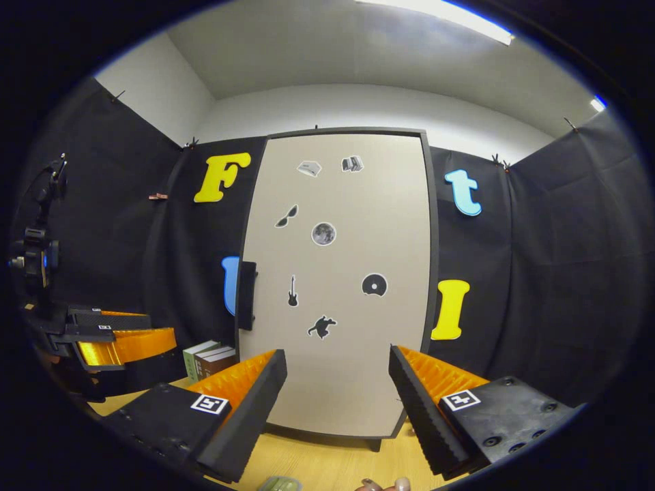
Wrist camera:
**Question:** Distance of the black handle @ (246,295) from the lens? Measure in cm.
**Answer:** 36.3

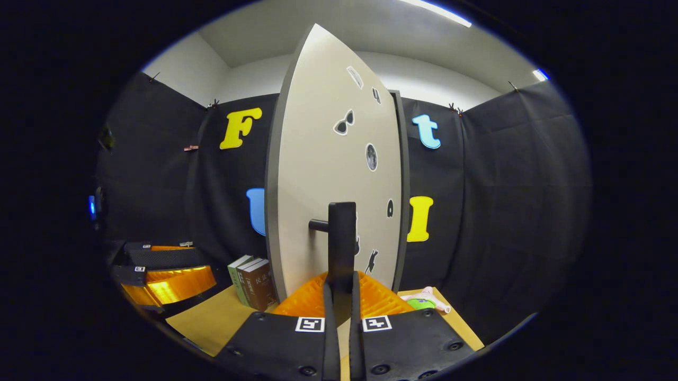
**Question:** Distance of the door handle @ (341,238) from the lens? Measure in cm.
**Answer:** 11.3

